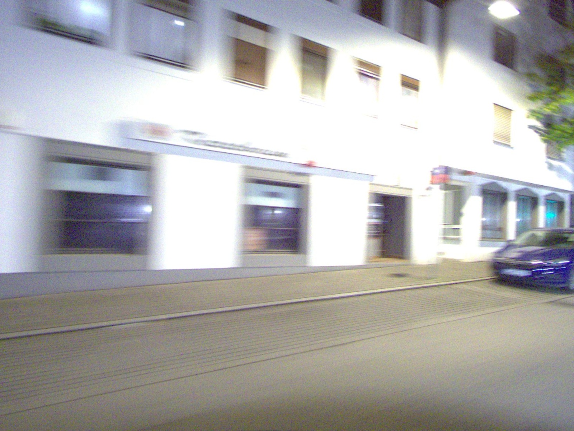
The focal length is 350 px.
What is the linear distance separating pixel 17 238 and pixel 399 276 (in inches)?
327

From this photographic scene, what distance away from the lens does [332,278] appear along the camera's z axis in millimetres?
8460

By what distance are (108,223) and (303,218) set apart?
473cm

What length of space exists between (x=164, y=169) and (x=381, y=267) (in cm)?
642

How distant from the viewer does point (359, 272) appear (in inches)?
367

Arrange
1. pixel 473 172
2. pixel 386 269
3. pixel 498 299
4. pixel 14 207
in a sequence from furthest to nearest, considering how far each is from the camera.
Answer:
pixel 473 172 → pixel 386 269 → pixel 498 299 → pixel 14 207

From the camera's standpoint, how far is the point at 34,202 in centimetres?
618

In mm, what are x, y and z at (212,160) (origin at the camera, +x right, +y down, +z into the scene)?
(-1710, -1194, 7990)

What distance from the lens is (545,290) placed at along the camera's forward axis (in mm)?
8240

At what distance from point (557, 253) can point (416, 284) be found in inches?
132

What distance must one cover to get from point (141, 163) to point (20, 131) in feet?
6.91

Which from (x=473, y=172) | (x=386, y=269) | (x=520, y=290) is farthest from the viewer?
(x=473, y=172)

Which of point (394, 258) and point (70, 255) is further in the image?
point (394, 258)

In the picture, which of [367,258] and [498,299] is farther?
[367,258]

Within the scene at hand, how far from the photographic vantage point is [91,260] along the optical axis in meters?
6.69

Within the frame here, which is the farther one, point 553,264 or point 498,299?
point 553,264

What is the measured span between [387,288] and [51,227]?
6.96 meters

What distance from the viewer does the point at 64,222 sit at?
21.8 ft

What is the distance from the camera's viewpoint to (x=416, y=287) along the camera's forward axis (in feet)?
26.8

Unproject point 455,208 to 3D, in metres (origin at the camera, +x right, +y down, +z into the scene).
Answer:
(6.58, -0.28, 14.14)

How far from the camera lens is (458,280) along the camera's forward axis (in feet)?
30.2

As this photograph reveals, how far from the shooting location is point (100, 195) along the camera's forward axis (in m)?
7.04

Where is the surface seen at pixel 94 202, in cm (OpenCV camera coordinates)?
(-388, -24, 696)
